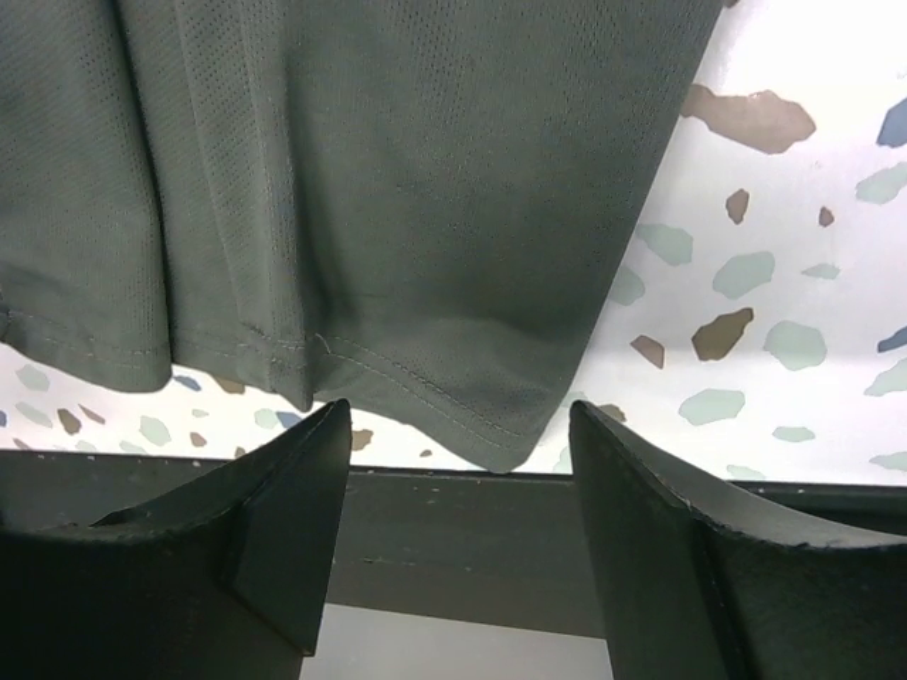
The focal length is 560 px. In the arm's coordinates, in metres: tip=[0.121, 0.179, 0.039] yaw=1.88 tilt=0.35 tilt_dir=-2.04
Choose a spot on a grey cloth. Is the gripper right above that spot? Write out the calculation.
Grey cloth: pixel (370, 201)
Going straight down, the gripper lands at: (486, 346)
Offset right in the picture: about -0.034 m
Offset up in the picture: about 0.044 m
Picture right, in the arm's axes = (cos(yaw), sin(yaw)) = (cos(1.88), sin(1.88)) = (-0.304, 0.953)
Picture up, in the arm's axes = (-sin(yaw), cos(yaw)) = (-0.953, -0.304)
Move = offset right * picture right + offset up * picture up = -0.034 * (-0.304, 0.953) + 0.044 * (-0.953, -0.304) = (-0.032, -0.046) m
New position = tip + move = (0.121, 0.179) + (-0.032, -0.046) = (0.089, 0.133) m
Length of the move = sqrt((-0.032)^2 + (-0.046)^2) = 0.056 m
Lined up (within 0.02 m)? 0.056 >= 0.02, so no
